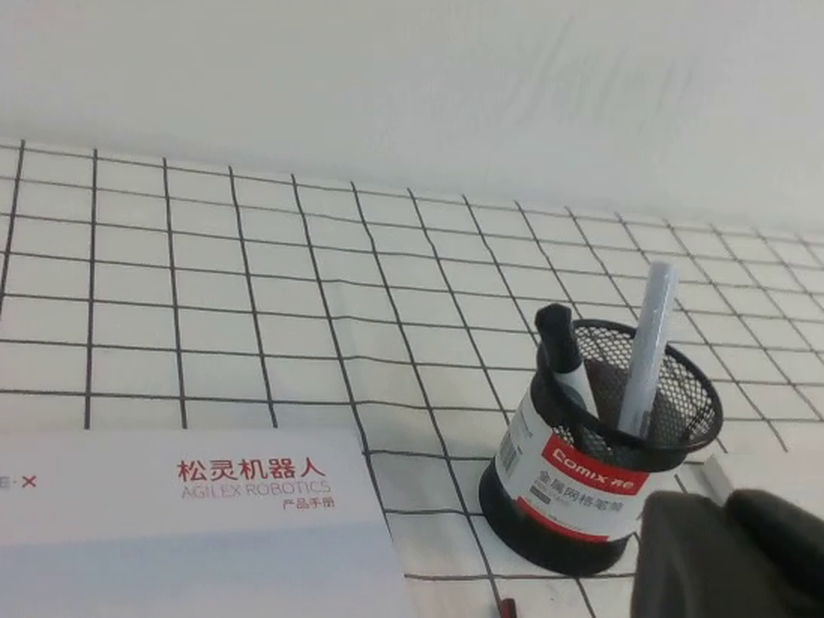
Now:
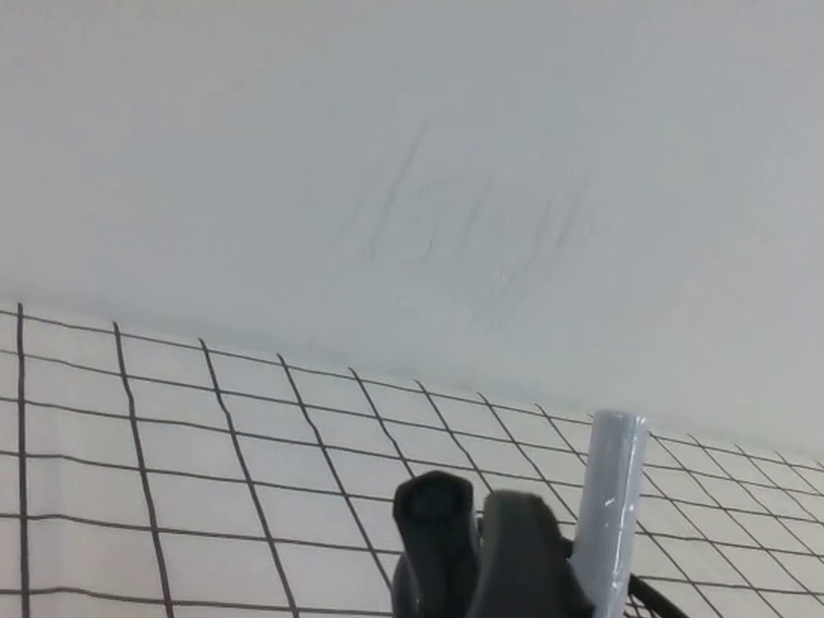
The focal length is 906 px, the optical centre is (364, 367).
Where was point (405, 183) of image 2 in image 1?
[555, 64]
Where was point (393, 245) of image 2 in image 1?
[547, 109]
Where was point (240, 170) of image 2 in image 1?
[435, 70]
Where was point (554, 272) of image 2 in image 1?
[676, 116]
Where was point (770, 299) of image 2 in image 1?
out of view
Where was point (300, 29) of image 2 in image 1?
out of view
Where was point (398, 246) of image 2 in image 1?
[550, 110]
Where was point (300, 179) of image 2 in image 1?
[477, 71]
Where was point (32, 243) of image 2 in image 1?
[299, 135]
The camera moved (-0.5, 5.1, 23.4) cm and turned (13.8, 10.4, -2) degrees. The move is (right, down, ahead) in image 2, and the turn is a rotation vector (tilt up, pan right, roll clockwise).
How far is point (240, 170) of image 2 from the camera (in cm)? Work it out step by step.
In image 1: (435, 70)
Lens distortion: small
With the camera's turn undone = (435, 70) rotated by (-13.8, -10.4, 2) degrees = (276, 298)
Parallax in y = 298 - 170 = 128 px
Pixels from centre = 298 - 367 = -69 px
Depth = (focal length × move down - pixels from centre × move ahead) / parallax = (906 × 5.1 - (-69) × 23.4) / 128 = (4620.6 - (-1614.6)) / 128 = 6235.2 / 128 = 48.7 cm
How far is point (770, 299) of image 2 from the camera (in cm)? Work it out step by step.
In image 1: out of view, so can't triangulate
Depth by eye ≈ 65.0 cm
